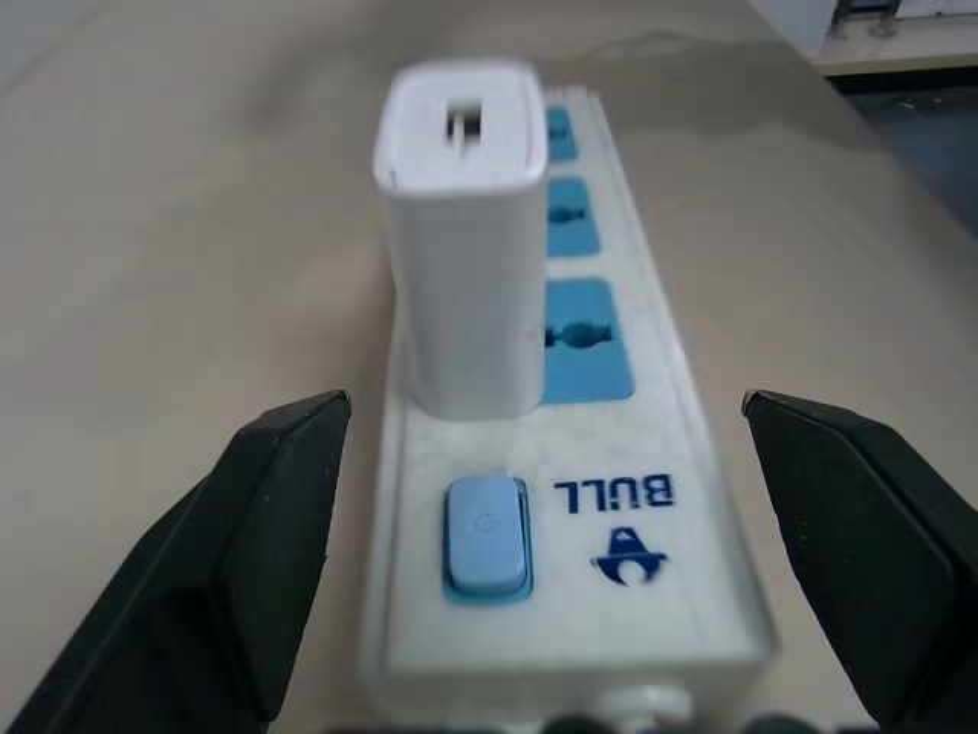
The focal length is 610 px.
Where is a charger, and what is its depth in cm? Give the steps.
Pixel: (459, 245)
Opposite edges: (388, 240), (546, 240)
Size in the image = 546 - 388 = 158 px
Physical size ≈ 2.2 cm
Distance = focal length × physical size / size in the image = 610 × 2.2 / 158 = 8.5 cm
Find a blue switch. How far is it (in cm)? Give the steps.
Pixel: (485, 528)
Opposite edges: (484, 475), (489, 596)
Size in the image = √((489 - 484)² + (596 - 475)²) = 121 px
Physical size ≈ 1.8 cm
Distance = focal length × physical size / size in the image = 610 × 1.8 / 121 = 9.1 cm
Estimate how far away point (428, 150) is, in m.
0.083
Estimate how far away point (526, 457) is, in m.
0.100
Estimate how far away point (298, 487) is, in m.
0.078
